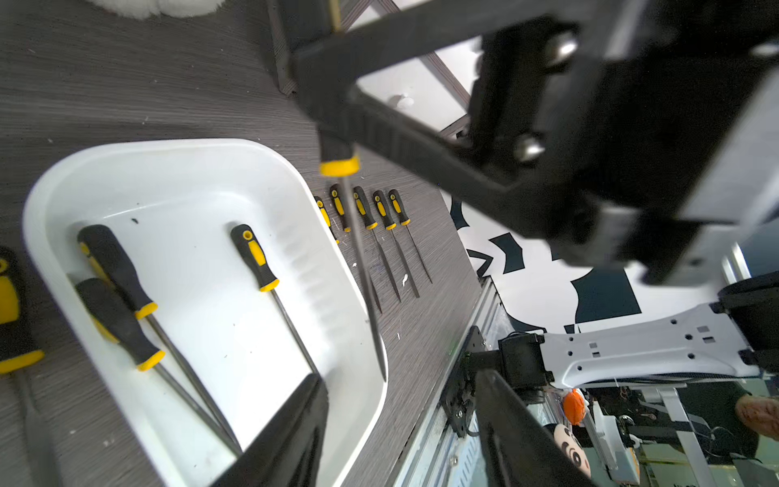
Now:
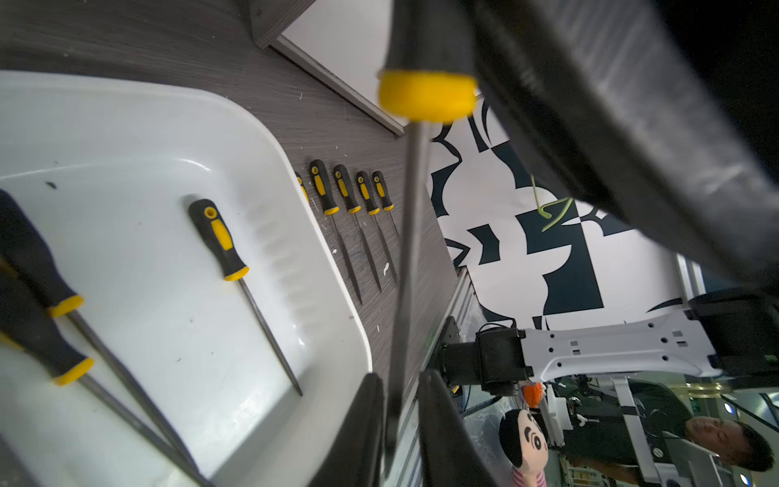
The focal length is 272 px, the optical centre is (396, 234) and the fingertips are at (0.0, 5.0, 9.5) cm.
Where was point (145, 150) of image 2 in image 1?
[199, 189]
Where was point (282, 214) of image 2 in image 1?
[305, 233]
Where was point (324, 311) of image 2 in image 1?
[344, 317]
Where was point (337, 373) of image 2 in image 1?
[358, 374]
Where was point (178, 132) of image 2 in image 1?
[222, 173]
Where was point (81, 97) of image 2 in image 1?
[155, 155]
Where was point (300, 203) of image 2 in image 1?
[319, 224]
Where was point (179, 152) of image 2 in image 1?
[224, 188]
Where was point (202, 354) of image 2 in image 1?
[242, 352]
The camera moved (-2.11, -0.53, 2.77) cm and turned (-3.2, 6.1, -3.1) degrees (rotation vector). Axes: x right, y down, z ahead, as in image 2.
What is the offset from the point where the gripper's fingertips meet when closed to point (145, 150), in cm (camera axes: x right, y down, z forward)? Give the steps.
In image 1: (199, 189)
Lens distortion: small
With the camera's turn undone = (199, 189) rotated by (3.2, -6.1, 3.1) degrees = (152, 156)
Disparity in x = 152 − 145 = 7 px, too small to triangulate
Depth by eye ≈ 18.1 cm
Right of the camera ≈ -16.8 cm
Down from the camera ≈ -5.2 cm
From the fingertips = (right, down, depth) − fingertips = (-16.8, -5.2, 18.1) − (0.0, 5.0, 9.5) = (-16.8, -10.2, 8.6) cm
Would the fingertips close on that exact spot? no
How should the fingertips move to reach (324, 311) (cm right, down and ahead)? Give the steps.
In image 1: (344, 317)
Lens distortion: small
With the camera's turn undone = (344, 317) rotated by (3.2, -6.1, 3.1) degrees = (310, 299)
Disparity in x = 310 − 324 = -14 px
Pixels from centre = 310 − 396 = -86 px
Depth = (focal length × move right − pixels from centre × move ahead) / disparity = (272 × (-2.11) − (-86) × 2.77) / (-14) = (-573.92 − (-238.22)) / (-14) = -335.7 / (-14) = 24.0 cm
Right of the camera ≈ -6.4 cm
Down from the camera ≈ 6.4 cm
From the fingertips = (right, down, depth) − fingertips = (-6.4, 6.4, 24.0) − (0.0, 5.0, 9.5) = (-6.4, 1.4, 14.5) cm
Would the fingertips close on that exact spot? no
